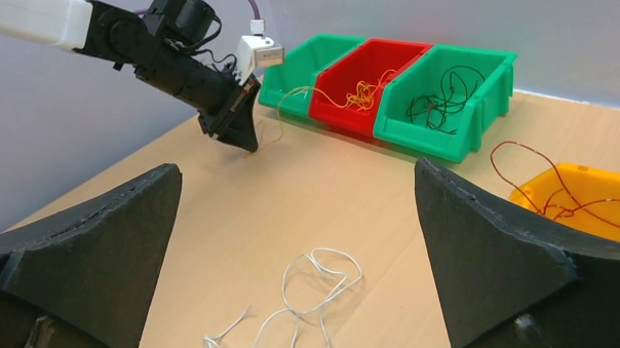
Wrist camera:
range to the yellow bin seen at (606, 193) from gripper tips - 12.2 inches
